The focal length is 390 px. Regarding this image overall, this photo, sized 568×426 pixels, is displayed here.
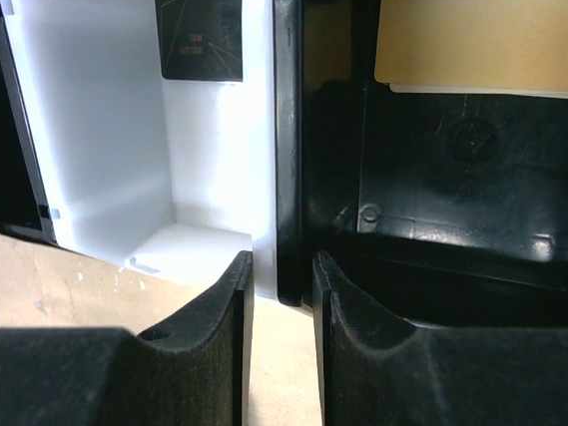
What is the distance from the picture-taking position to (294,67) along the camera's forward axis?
0.12 m

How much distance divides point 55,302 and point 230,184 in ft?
0.81

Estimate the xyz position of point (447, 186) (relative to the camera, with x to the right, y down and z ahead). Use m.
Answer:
(0.079, -0.013, 0.189)

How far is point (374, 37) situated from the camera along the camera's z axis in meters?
0.18

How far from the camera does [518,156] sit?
17.2 cm

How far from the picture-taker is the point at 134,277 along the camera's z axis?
305mm

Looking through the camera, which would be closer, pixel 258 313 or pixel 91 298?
pixel 258 313

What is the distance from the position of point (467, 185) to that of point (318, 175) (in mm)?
84

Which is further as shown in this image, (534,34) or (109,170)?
(109,170)

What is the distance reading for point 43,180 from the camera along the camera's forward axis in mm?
181

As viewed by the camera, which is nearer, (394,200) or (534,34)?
(534,34)

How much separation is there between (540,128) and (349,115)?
81mm

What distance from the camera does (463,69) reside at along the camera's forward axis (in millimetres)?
165

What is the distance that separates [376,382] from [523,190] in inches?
6.40

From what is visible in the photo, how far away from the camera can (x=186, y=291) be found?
0.933 ft

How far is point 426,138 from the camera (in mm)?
185

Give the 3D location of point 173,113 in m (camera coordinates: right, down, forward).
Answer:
(-0.066, -0.060, 0.235)

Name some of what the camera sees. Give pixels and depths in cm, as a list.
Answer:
- tan card (484, 37): 15.9 cm
- black-and-white three-compartment tray (291, 122): 12.6 cm
- dark credit card (201, 26): 21.0 cm
